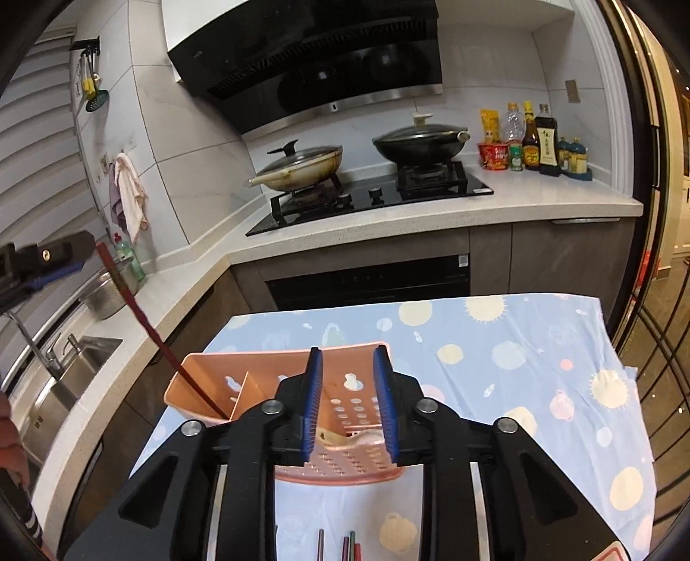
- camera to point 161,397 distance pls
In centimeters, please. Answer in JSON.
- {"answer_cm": 45.9}
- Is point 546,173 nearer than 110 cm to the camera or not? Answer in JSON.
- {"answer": true}
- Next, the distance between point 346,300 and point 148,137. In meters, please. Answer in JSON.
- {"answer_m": 0.820}
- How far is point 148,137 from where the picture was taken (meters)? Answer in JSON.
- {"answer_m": 0.550}
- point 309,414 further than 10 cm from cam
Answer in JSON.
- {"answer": false}
